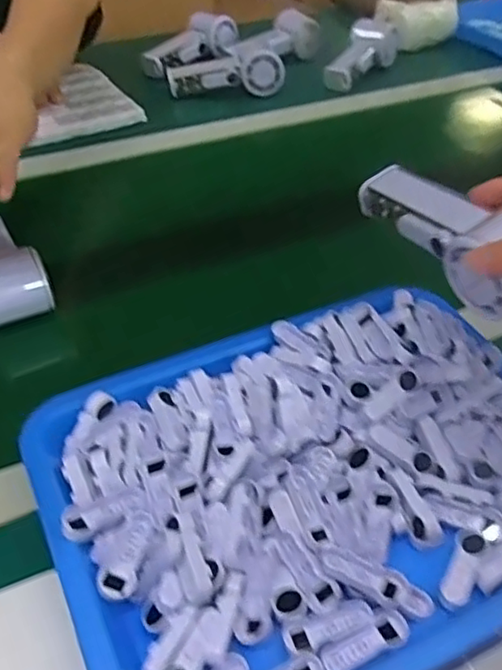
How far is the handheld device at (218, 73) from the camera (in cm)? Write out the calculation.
Opposite edges: (166, 74), (285, 73)
True span ≈ 16.5 cm
Span in the image = √((285 - 166)² + (74 - 73)²) = 119 px
Focal length ≈ 640 px
Distance = focal length · true span / span in the image = 640 · 16.5 / 119 = 88.7 cm
